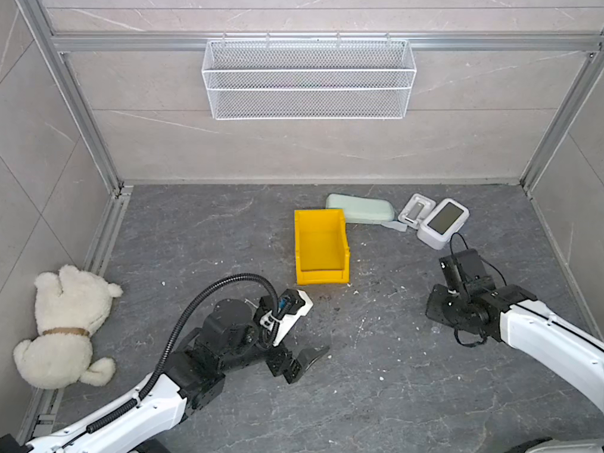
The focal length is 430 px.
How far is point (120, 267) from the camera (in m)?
1.05
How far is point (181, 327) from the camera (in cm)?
58.2
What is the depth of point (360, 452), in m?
0.80
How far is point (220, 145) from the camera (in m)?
1.17
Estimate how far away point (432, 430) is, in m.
0.82
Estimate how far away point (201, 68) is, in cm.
86.4
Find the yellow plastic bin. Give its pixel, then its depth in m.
(321, 242), 1.137 m
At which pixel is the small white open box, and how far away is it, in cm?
(413, 214), 114.4 cm
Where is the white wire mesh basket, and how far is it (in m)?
(241, 87), 1.023 m
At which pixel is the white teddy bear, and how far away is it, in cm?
(71, 302), 88.6 cm
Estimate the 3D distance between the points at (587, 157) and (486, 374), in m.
0.58
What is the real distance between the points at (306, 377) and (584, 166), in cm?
83.2
